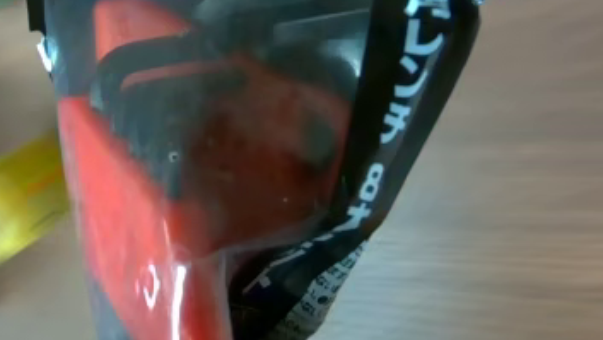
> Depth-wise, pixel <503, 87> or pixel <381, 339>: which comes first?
Pixel <503, 87>.
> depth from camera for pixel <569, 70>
23.6 cm.
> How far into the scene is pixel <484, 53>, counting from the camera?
24.6 cm.
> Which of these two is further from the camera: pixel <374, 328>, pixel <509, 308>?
Pixel <374, 328>.
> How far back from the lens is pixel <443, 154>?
27.5 cm.
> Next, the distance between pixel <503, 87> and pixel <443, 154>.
4.2 cm.
